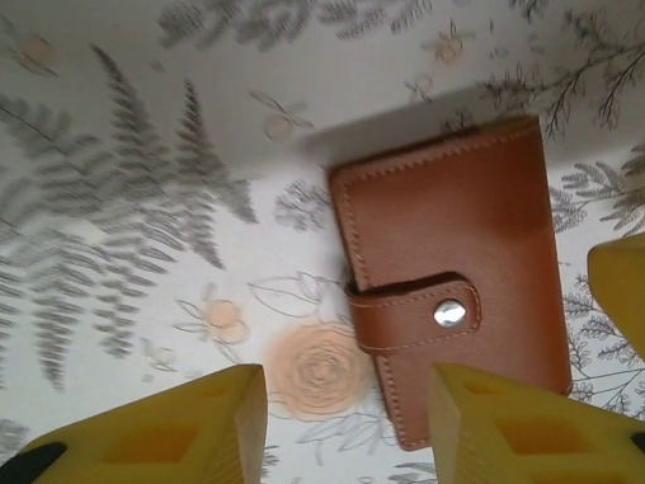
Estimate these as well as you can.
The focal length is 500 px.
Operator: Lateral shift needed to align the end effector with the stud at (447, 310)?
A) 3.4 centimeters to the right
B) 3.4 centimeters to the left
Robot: A)
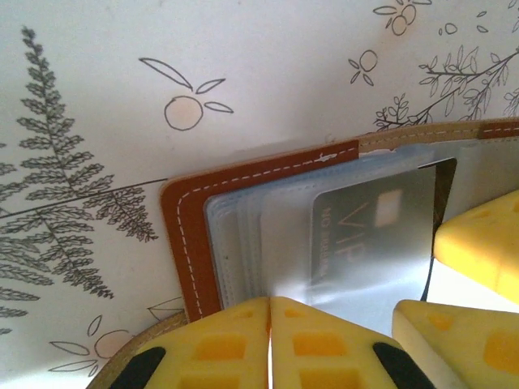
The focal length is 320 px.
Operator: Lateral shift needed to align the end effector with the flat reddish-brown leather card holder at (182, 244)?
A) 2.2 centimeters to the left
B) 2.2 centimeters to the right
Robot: A)
